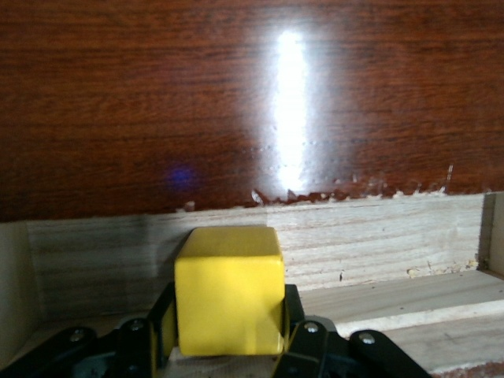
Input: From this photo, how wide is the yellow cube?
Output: roughly 49 millimeters
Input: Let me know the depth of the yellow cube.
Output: roughly 136 millimeters
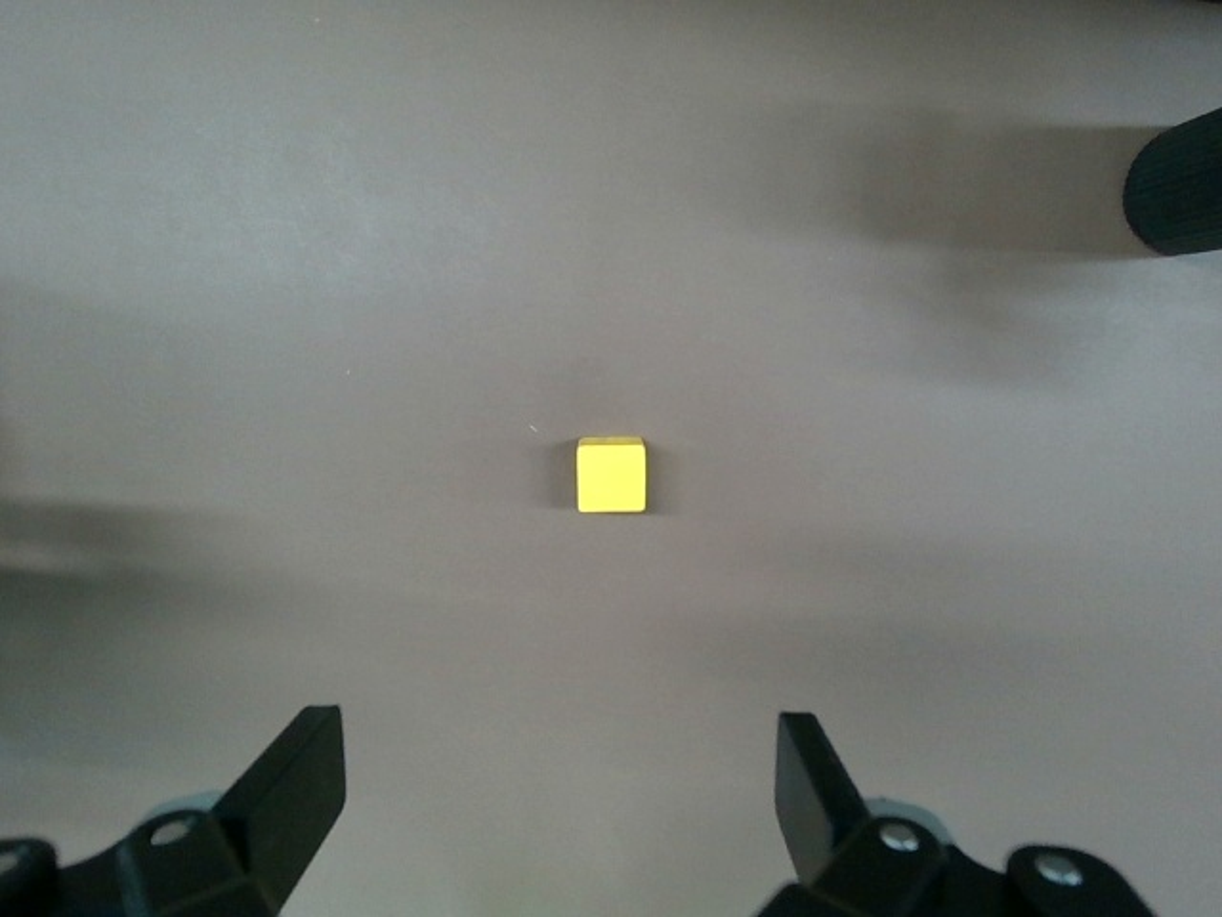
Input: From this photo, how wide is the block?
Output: roughly 53 millimeters
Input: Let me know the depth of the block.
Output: roughly 539 millimeters
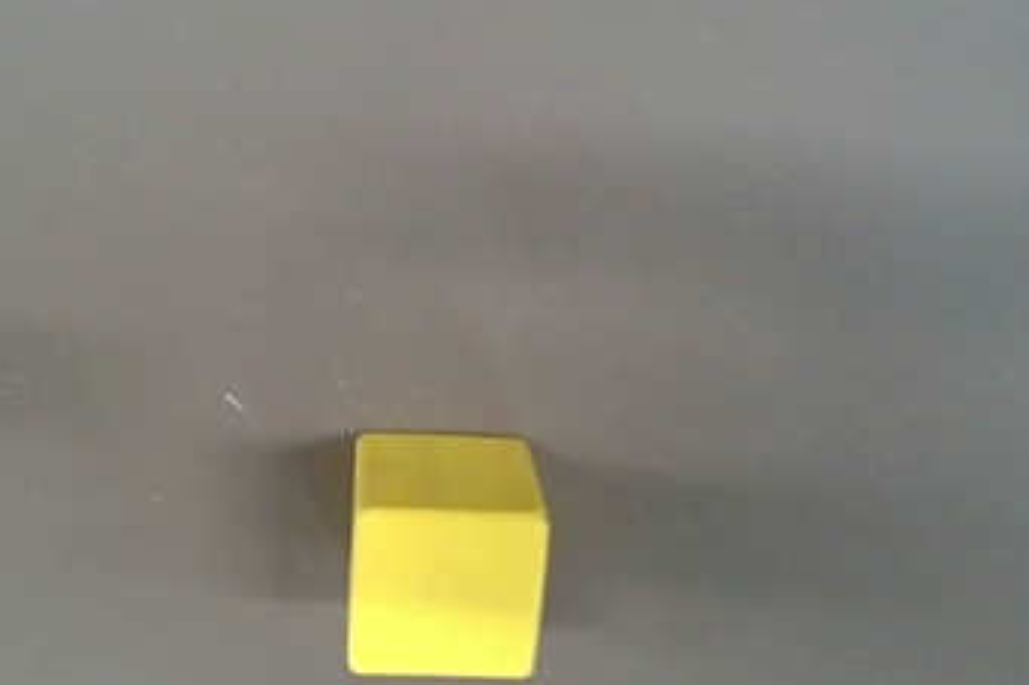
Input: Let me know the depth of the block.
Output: roughly 300 millimeters
